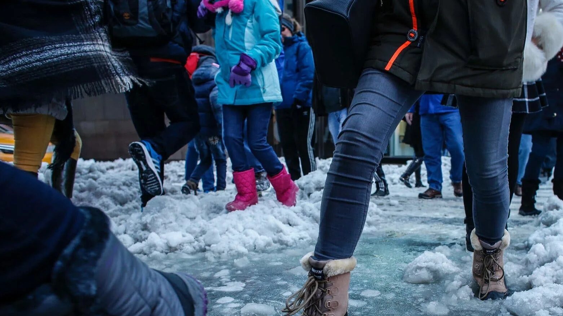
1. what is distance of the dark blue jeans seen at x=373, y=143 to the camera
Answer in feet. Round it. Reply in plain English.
I'd say 4 ft.
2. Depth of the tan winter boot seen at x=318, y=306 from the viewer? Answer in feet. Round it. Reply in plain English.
It's about 4 ft away.
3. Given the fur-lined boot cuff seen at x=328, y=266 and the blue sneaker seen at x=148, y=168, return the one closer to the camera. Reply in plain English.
The fur-lined boot cuff is closest.
